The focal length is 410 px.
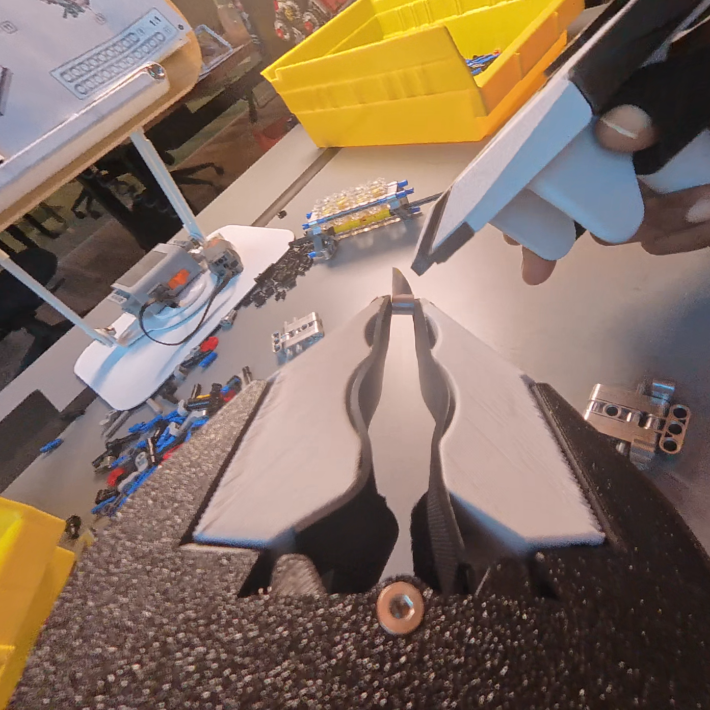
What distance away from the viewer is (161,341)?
1.343 feet

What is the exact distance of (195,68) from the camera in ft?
1.233

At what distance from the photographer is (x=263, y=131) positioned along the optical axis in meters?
2.092

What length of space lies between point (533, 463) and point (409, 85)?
40.4 centimetres

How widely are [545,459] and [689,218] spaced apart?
149 mm

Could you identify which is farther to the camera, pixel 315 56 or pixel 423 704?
pixel 315 56

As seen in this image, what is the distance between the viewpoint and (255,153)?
9.801ft

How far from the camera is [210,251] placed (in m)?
0.432

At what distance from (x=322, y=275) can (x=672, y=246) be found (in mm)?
257

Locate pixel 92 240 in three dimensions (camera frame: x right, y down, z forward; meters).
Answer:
(-1.979, -0.885, 3.471)

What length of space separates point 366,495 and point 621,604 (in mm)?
40

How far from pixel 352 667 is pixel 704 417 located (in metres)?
0.184

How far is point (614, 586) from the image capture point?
5.4cm

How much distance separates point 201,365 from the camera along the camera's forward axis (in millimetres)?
354

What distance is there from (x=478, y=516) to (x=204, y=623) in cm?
4.1

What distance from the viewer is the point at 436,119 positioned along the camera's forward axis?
1.273 feet

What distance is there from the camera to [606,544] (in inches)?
2.35

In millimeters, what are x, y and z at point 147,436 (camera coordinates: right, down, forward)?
(-150, 61, 331)

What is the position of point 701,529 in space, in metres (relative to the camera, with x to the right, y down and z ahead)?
(0.128, 0.065, 0.136)
